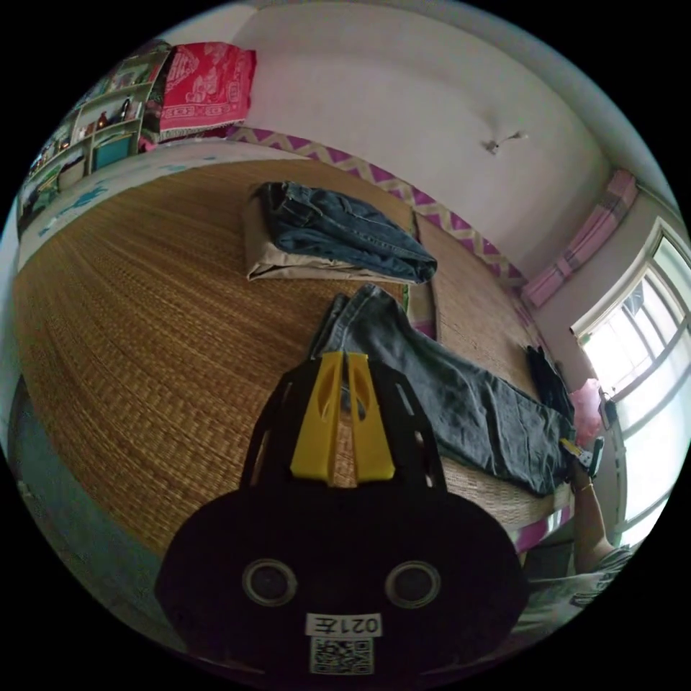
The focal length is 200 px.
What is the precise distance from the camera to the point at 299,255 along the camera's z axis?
0.949ft

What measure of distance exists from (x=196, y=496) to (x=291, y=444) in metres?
0.152

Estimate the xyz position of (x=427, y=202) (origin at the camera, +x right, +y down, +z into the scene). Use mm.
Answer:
(669, -1244, 1362)

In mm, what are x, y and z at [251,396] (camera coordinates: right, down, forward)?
(-98, 46, 193)

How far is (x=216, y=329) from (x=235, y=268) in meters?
0.120

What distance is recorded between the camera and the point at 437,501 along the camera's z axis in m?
0.047

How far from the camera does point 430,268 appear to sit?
0.426m

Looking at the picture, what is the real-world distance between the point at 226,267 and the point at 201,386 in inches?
7.71

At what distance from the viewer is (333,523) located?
0.042 metres

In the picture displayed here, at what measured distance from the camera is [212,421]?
0.535 ft

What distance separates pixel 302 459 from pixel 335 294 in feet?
0.974

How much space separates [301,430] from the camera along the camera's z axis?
75 mm

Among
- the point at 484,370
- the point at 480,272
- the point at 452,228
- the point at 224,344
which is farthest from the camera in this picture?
the point at 452,228

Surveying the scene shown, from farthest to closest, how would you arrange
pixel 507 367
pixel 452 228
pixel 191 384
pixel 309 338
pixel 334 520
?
pixel 452 228, pixel 507 367, pixel 309 338, pixel 191 384, pixel 334 520

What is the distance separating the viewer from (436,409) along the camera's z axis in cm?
29.4

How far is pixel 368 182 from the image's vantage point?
131.0 cm

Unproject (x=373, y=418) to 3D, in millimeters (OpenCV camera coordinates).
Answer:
(11, 27, 80)

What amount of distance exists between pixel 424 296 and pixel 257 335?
0.434 m

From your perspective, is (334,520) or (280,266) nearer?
(334,520)

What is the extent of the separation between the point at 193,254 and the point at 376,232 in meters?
0.332

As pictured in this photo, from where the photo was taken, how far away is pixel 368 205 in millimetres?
479

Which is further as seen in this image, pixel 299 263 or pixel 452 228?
pixel 452 228

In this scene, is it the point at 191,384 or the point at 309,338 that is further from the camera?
the point at 309,338
